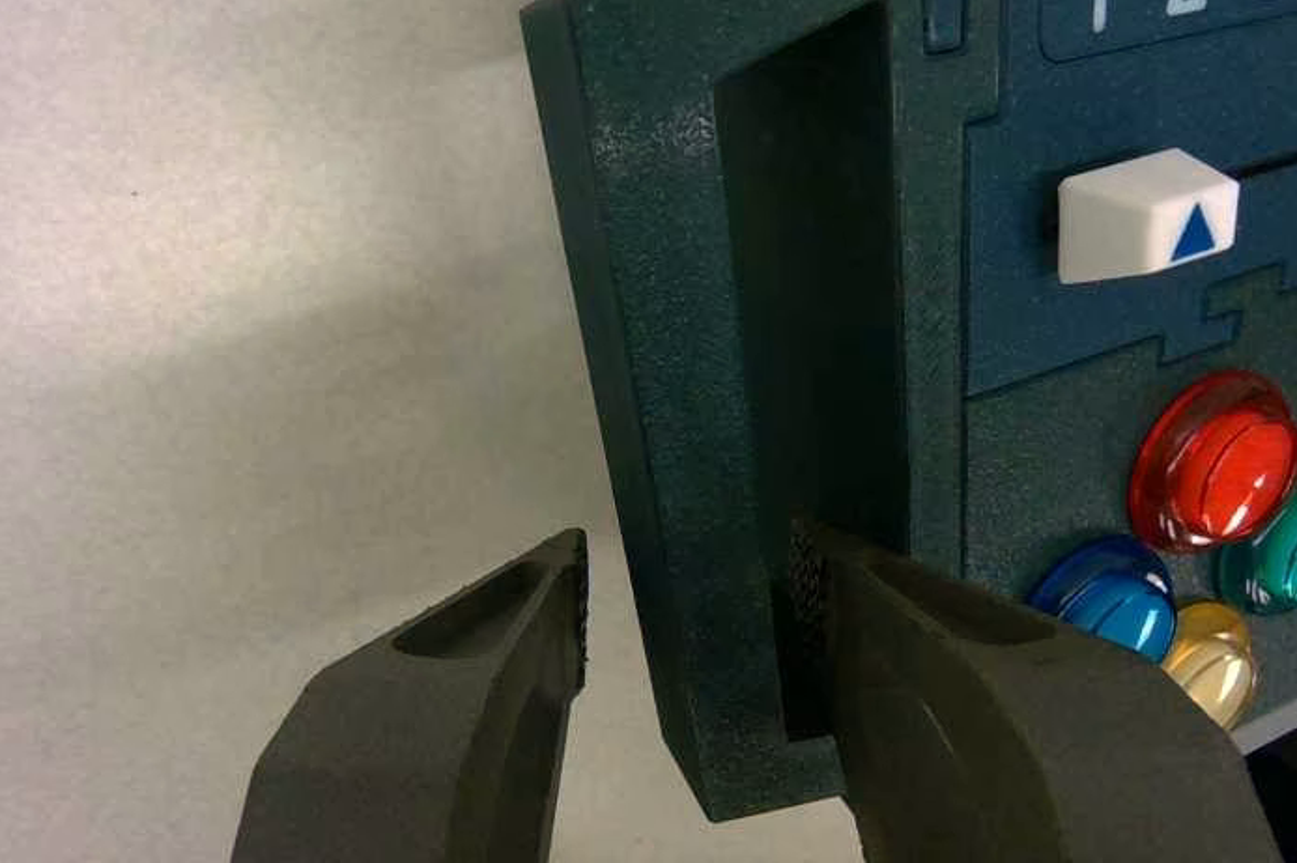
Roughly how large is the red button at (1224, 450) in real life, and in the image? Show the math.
Real size ~ 3.1 cm
Opposite edges: (1175, 549), (1261, 377)
Size in pixels = sqrt((1261 - 1175)**2 + (549 - 377)**2) = 192 px
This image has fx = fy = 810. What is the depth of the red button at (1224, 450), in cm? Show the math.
Distance from the camera = focal length * real size / size in pixels = 810 * 3.1 / 192 = 13.1 cm
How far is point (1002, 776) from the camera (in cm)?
7.5
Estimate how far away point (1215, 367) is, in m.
0.13
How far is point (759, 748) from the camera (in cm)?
12.5
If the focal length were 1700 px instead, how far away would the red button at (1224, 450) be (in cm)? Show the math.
Distance from the camera = focal length * real size / size in pixels = 1700 * 3.1 / 192 = 27.4 cm
